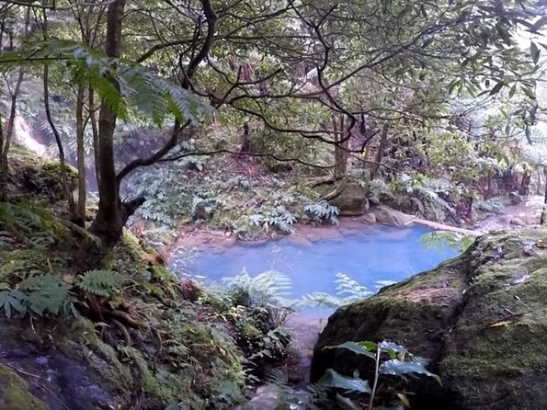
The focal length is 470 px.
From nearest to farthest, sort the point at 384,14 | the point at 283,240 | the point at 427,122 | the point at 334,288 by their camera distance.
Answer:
the point at 384,14, the point at 427,122, the point at 334,288, the point at 283,240

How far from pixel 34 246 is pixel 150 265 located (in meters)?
1.09

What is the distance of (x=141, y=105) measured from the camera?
42.6 inches

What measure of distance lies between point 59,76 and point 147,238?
4.02 meters

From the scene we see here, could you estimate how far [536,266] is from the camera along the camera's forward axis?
229cm

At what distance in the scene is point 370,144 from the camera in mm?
9737

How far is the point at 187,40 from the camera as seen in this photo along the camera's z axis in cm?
249

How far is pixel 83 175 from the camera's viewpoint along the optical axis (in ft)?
10.7

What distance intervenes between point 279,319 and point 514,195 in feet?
31.4

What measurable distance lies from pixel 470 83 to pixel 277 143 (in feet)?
4.67

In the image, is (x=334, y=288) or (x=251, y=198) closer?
(x=334, y=288)

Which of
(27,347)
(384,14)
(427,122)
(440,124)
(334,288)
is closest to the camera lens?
(27,347)

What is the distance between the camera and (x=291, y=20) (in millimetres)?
3315

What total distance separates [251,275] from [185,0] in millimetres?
4510

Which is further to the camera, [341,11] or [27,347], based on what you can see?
[341,11]

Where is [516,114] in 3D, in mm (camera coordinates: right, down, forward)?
(1223, -457, 2385)

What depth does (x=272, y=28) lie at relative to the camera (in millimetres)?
2903

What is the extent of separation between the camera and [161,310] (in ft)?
9.74

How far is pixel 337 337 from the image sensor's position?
2847 mm

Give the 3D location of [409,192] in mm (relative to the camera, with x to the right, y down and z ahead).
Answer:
(2832, -258, 9790)

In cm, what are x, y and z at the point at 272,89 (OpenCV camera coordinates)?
(-1, -90, 364)

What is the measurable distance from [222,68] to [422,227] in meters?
6.43

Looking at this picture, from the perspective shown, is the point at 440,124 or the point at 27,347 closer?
the point at 27,347
